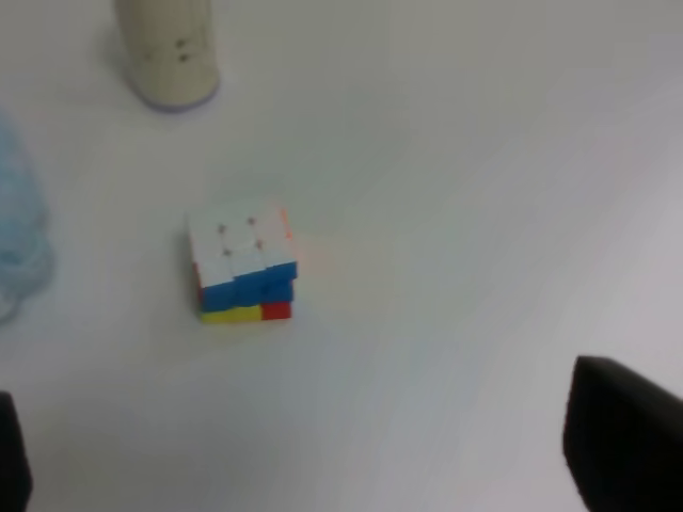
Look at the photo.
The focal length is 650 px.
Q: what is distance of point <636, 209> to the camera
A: 500 millimetres.
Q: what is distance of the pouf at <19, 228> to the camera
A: 435 millimetres.
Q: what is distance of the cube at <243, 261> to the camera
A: 407 millimetres.
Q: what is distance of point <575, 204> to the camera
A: 501 millimetres.
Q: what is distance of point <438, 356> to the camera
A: 426 millimetres.
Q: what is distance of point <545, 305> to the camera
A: 450 millimetres.
